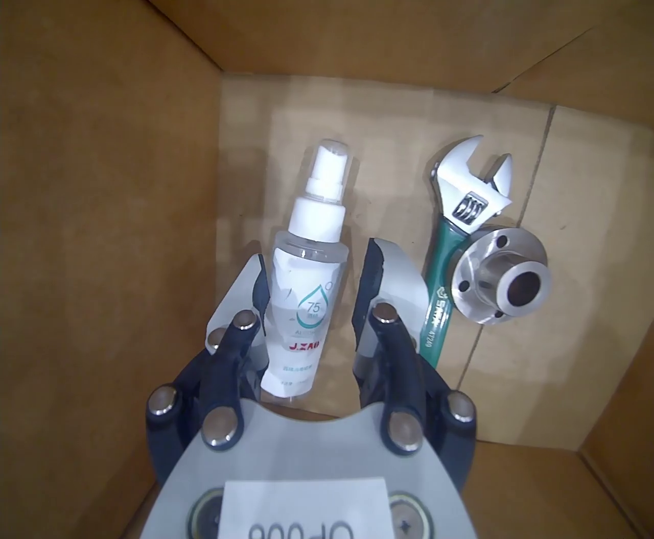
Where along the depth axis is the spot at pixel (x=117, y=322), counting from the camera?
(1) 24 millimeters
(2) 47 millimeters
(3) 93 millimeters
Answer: 3
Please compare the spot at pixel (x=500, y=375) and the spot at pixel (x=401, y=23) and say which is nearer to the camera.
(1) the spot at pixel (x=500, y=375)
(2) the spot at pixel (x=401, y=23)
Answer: 2
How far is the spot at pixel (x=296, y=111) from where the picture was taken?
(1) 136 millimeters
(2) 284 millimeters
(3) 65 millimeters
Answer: 1
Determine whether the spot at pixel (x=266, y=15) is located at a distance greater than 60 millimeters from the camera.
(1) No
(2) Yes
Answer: 2
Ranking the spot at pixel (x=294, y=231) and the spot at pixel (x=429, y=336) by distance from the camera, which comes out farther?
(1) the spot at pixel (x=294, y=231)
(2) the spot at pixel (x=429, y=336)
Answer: 2
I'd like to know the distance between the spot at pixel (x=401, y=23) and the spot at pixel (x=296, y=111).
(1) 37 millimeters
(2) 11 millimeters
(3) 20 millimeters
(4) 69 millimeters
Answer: 4
